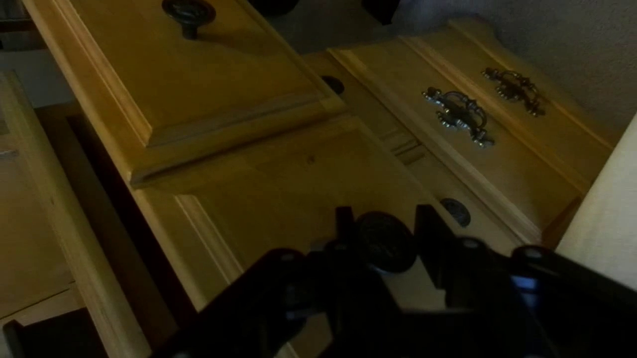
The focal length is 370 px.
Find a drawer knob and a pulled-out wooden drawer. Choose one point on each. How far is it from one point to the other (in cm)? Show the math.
Drawer knob: pixel (459, 106), depth ≈ 44.9 cm
Pulled-out wooden drawer: pixel (529, 195), depth ≈ 38.2 cm
Gap in the image plane ≈ 11.8 cm
Depth gap = 44.9 − 38.2 = 6.7 cm
Total distance = √(gap in the image plane² + depth gap²) = √(11.8² + 6.7²) = 13.6 cm
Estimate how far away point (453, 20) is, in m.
0.640
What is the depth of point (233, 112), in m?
0.224
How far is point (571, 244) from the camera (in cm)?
31.8
